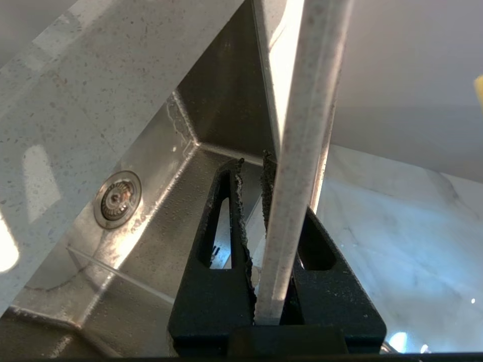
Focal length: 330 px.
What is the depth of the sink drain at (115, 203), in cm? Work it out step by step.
Actual span ~ 11.5 cm
Endpoints: (104, 226), (131, 171)
Span in pixels = sqrt((131 - 104)**2 + (226 - 171)**2) = 61 px
Depth = focal length * actual span / span in pixels = 330 * 11.5 / 61 = 62.2 cm
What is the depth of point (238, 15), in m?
0.45
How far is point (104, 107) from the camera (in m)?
0.25
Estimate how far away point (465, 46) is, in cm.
52.9
